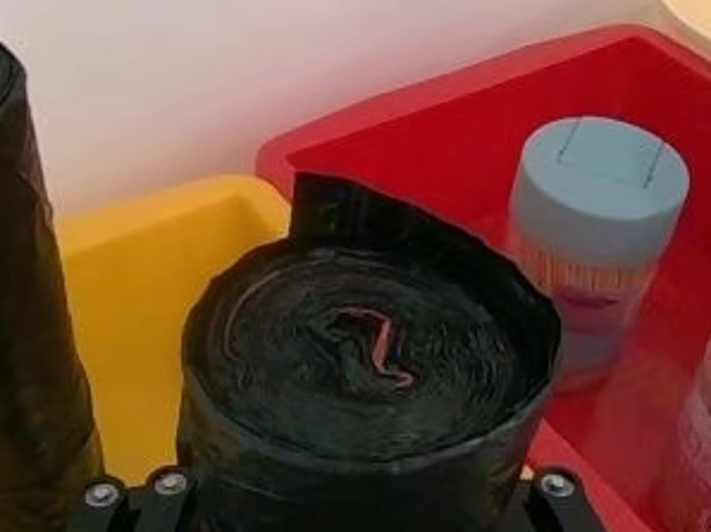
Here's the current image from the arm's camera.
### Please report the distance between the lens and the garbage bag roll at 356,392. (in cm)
11.7 centimetres or so.

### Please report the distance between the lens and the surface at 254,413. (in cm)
11.3 centimetres or so.

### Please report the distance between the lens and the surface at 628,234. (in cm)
27.2 centimetres or so.

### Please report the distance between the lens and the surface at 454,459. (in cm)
11.1 centimetres or so.

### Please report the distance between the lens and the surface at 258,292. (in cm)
13.2 centimetres or so.

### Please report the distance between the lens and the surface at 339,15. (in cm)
34.0 centimetres or so.

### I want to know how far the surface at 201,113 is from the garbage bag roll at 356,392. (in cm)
Close to 22.2 centimetres.

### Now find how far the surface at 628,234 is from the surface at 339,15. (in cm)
Approximately 13.5 centimetres.

